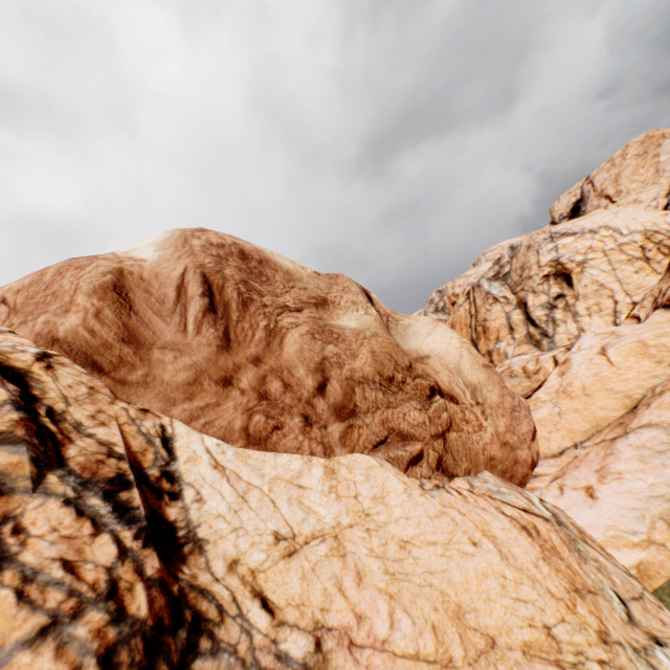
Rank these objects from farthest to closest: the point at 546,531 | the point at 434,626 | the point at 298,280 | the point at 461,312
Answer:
the point at 461,312, the point at 298,280, the point at 546,531, the point at 434,626

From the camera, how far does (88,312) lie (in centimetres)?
750

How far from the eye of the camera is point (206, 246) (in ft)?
33.3

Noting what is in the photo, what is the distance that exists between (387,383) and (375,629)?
6073 millimetres

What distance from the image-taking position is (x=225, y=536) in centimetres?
560

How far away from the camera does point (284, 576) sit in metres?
5.35

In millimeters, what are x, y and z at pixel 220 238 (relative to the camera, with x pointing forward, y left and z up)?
(10781, 3689, 3116)

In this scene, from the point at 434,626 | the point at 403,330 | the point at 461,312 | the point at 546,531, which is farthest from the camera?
the point at 461,312

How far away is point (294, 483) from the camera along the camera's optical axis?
732 centimetres

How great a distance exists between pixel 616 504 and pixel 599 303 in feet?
66.2

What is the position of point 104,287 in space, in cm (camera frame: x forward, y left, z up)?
(798, 550, 114)

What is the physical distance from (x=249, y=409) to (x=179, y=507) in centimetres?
246

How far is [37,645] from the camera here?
298cm

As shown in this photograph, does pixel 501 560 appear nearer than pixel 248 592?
No

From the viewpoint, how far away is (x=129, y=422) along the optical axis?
6.70 metres

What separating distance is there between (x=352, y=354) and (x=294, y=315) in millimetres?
2067

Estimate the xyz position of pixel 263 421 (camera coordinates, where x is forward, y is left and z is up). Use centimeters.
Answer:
(789, 169, -203)

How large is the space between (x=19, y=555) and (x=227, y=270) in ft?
24.1

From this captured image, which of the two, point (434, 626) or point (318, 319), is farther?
point (318, 319)

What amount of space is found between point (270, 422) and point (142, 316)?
3955mm

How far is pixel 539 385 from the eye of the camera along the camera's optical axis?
54.9 ft

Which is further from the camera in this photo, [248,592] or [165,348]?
[165,348]

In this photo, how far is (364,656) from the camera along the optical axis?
15.0ft
